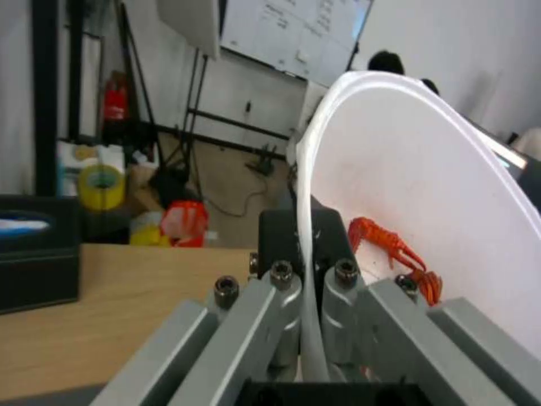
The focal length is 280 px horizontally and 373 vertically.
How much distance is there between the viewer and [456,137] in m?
0.21

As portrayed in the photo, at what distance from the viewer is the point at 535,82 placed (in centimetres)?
408.9

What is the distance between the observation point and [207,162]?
2.83m

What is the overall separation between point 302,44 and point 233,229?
5.322ft

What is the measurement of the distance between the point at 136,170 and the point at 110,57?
1.00 meters

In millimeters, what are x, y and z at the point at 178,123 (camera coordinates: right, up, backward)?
(-951, 657, -2895)

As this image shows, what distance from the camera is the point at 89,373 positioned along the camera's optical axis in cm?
43.2

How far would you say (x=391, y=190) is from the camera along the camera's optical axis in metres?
0.23

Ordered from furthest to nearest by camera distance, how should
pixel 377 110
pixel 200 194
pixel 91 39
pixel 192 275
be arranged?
pixel 200 194 → pixel 91 39 → pixel 192 275 → pixel 377 110

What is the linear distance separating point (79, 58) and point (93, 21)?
0.77 m

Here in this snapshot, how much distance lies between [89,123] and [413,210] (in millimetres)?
1791

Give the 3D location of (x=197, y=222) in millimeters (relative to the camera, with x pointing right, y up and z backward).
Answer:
(-431, -75, -1658)

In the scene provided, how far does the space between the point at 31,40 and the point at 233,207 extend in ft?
6.56

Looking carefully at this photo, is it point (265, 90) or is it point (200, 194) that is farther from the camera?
point (265, 90)

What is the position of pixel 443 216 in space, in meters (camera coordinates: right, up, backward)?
(0.146, -0.006, -0.227)

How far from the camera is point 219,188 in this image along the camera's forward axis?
2.60 m

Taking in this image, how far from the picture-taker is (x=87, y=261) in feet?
1.84

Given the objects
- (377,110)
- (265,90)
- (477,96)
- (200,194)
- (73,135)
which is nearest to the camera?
(377,110)

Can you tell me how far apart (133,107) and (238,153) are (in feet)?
3.96

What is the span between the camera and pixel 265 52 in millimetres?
2696

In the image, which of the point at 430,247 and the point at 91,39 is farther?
the point at 91,39

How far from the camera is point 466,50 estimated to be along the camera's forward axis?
3.44 meters

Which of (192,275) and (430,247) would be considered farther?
(192,275)
